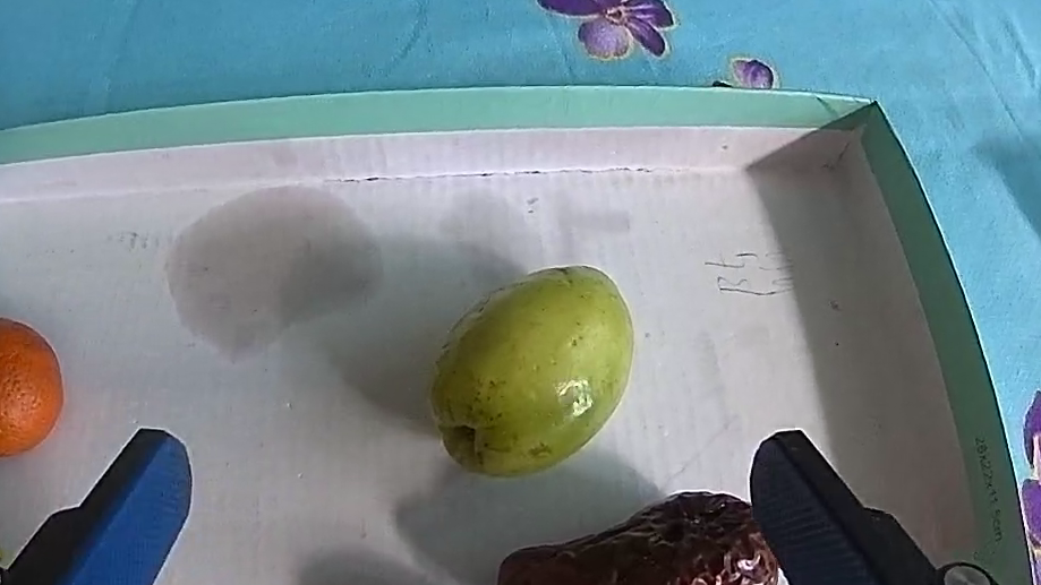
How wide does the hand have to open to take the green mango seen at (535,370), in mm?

45mm

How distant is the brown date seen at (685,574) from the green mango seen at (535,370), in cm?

5cm

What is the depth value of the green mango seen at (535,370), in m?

0.13m

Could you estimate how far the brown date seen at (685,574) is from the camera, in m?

0.11m

